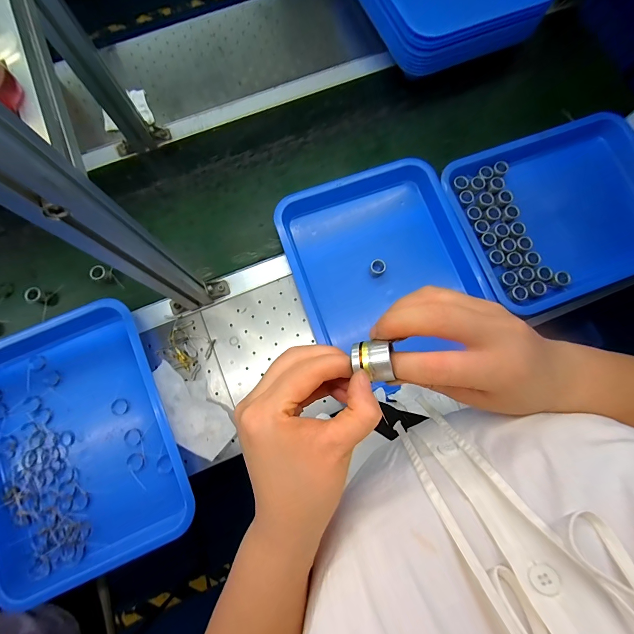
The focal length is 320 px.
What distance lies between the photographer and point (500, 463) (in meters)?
0.18

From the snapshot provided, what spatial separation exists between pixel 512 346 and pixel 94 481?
599 mm

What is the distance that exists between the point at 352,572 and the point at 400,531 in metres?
0.03

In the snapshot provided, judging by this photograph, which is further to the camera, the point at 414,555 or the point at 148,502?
the point at 148,502

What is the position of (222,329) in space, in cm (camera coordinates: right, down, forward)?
(-15.9, 2.2, 54.1)

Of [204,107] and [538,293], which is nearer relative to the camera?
[538,293]

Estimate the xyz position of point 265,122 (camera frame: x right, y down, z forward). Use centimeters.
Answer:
(-10.4, -38.9, 64.0)

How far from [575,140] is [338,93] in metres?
0.51

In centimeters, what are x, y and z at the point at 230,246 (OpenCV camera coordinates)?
(-15.6, -12.7, 58.0)

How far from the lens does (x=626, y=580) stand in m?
0.13

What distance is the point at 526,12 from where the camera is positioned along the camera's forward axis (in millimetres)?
596

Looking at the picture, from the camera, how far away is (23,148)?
0.660 feet

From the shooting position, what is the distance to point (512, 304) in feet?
1.69

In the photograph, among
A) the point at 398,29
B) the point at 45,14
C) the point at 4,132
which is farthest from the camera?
the point at 398,29

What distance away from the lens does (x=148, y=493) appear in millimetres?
488

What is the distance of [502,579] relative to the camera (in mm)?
151

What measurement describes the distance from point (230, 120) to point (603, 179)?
76.2 cm

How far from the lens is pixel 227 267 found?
1.863 ft

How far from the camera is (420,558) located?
15.7 cm

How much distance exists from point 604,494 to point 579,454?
0.02 metres

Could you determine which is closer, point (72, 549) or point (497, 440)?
point (497, 440)

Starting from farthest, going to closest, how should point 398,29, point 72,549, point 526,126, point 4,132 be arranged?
point 526,126
point 398,29
point 72,549
point 4,132

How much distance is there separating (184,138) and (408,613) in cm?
74.4
